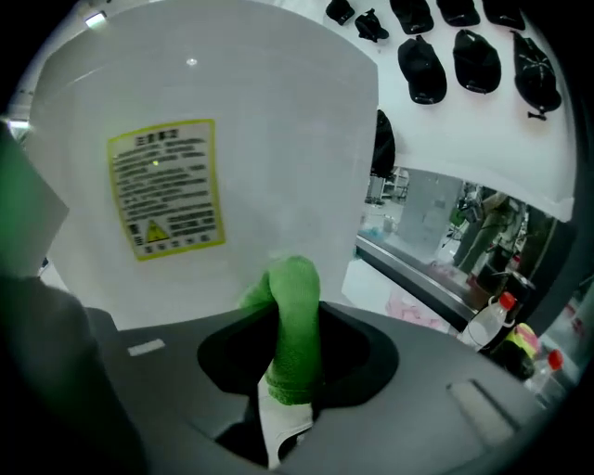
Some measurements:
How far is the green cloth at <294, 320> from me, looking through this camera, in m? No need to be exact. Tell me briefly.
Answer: From the viewpoint of this photo, the green cloth at <294, 320> is 0.08 m away.
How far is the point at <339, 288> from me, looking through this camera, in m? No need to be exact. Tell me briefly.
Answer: From the viewpoint of this photo, the point at <339, 288> is 0.18 m away.
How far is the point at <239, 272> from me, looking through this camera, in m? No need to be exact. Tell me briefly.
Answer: From the viewpoint of this photo, the point at <239, 272> is 0.09 m away.
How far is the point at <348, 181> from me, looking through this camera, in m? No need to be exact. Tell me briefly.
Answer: From the viewpoint of this photo, the point at <348, 181> is 0.11 m away.
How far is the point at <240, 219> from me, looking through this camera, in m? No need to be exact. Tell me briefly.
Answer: From the viewpoint of this photo, the point at <240, 219> is 0.08 m away.
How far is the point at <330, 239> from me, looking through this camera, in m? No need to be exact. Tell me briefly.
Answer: From the viewpoint of this photo, the point at <330, 239> is 0.13 m away.
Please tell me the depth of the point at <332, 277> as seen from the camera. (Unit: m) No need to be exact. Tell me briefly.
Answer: Seen from the camera, the point at <332, 277> lies at a depth of 0.16 m.
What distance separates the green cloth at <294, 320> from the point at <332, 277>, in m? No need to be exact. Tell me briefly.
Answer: As the crow flies, the green cloth at <294, 320> to the point at <332, 277> is 0.09 m.
